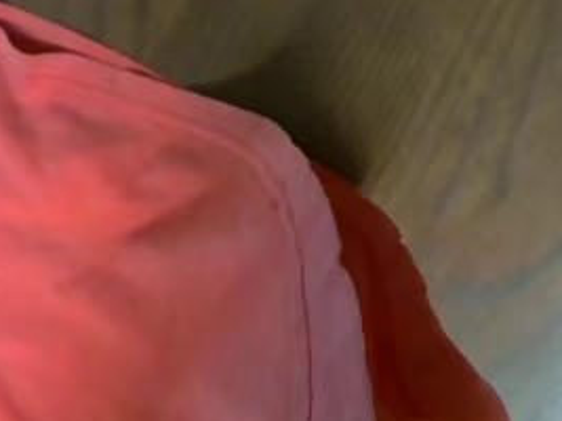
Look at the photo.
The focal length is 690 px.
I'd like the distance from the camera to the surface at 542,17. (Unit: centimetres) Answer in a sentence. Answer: The distance between the lens and the surface at 542,17 is 30.2 cm.
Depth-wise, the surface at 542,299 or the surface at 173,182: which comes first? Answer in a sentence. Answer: Out of the surface at 542,299 and the surface at 173,182, closest to the camera is the surface at 542,299.
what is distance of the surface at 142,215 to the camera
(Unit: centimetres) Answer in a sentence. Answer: From where the picture was taken, the surface at 142,215 is about 36.5 cm away.
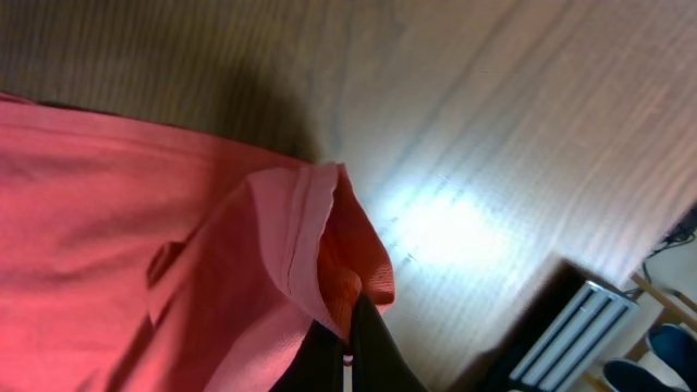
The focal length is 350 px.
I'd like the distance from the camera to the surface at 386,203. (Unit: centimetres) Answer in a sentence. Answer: The distance between the lens and the surface at 386,203 is 23.5 cm.
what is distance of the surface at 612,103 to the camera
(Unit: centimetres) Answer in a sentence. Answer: From where the picture was taken, the surface at 612,103 is about 23.2 cm away.
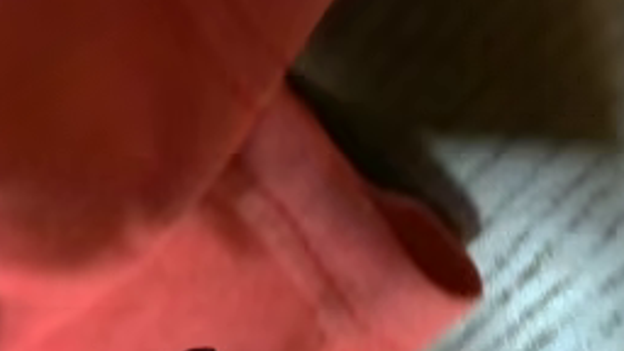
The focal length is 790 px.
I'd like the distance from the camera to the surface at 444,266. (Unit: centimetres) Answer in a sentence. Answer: The distance between the lens and the surface at 444,266 is 11.1 cm.
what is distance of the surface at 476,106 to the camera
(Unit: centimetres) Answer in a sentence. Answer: From where the picture was taken, the surface at 476,106 is about 10.6 cm away.
